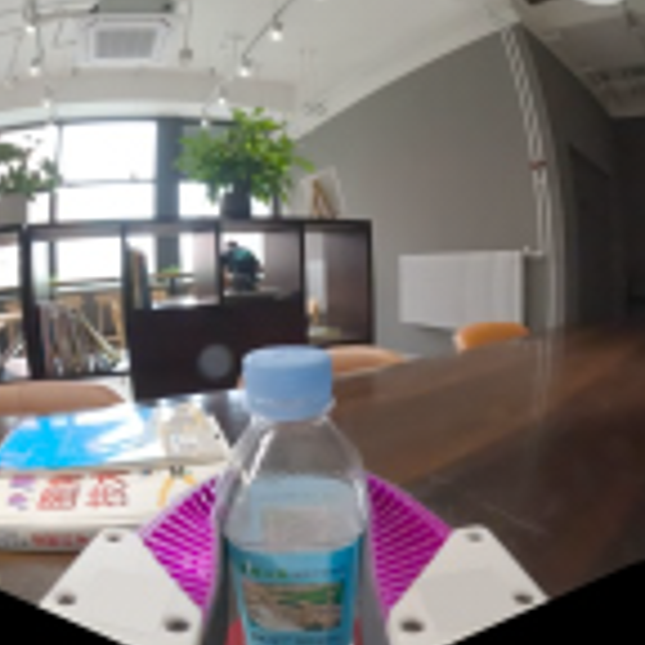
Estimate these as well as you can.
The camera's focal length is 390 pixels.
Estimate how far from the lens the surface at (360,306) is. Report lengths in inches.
75.3 inches
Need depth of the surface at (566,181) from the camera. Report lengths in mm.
2641 millimetres
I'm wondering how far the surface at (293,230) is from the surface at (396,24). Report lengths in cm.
357.6 centimetres
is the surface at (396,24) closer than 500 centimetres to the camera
Yes
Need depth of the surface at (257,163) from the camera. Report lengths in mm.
1556 millimetres
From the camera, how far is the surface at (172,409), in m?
0.481 metres
